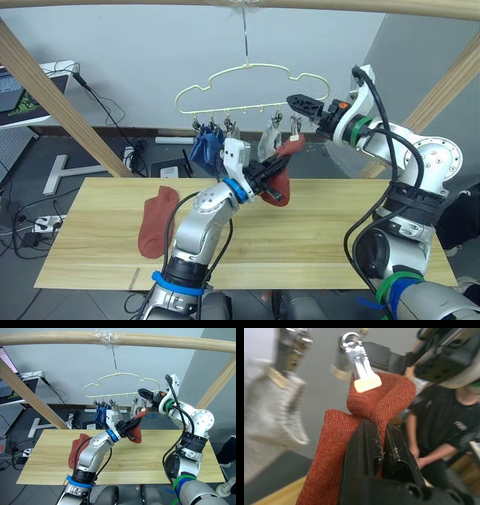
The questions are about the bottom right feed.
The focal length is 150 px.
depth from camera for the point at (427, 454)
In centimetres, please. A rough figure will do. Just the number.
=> 97
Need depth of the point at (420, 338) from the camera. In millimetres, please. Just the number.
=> 135
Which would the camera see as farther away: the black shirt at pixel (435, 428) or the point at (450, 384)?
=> black shirt at pixel (435, 428)
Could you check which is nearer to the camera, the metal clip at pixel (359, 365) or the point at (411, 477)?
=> point at (411, 477)
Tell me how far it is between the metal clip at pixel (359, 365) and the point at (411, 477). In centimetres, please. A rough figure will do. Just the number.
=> 9
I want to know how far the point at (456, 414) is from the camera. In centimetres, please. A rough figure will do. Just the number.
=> 87
